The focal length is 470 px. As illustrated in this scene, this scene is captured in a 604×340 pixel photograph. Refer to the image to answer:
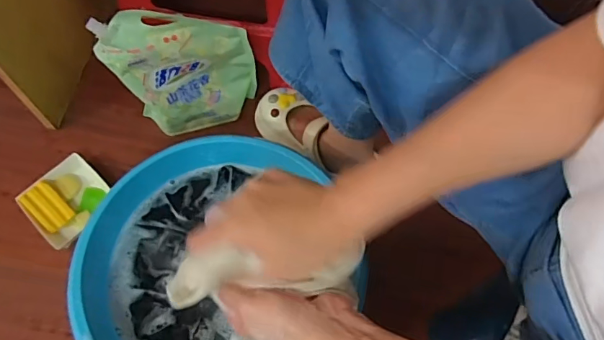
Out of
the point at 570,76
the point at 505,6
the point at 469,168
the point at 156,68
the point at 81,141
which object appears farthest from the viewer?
the point at 81,141

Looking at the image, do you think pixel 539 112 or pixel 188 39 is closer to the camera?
pixel 539 112

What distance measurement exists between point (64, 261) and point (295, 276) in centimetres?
53.9

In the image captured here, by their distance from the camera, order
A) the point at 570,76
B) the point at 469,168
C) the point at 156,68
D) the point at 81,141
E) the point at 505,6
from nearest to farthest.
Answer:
the point at 570,76 < the point at 469,168 < the point at 505,6 < the point at 156,68 < the point at 81,141

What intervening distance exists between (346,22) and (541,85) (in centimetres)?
16.6

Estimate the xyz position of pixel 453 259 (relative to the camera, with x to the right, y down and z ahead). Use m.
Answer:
(0.253, 0.150, 0.809)

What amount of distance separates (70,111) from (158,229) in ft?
1.085

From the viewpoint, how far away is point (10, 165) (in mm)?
803

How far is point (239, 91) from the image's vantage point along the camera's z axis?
81.2 cm

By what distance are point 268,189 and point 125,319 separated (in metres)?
0.382

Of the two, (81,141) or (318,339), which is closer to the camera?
(318,339)

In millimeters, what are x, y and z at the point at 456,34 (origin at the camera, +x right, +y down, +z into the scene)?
(129, -114, 399)

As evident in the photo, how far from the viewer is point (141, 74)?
0.689 metres

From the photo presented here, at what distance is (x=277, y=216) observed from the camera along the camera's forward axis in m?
0.352

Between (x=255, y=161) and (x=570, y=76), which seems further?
(x=255, y=161)

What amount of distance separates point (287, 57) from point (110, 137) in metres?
0.408

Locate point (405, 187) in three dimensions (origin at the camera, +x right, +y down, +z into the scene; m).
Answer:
(0.073, 0.012, 0.338)

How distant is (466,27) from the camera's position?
15.69 inches

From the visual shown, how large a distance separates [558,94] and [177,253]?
20.73 inches

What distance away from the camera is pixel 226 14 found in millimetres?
956

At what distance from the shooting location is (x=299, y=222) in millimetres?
349

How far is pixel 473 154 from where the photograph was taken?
33.1 cm

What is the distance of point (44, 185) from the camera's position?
0.761 meters
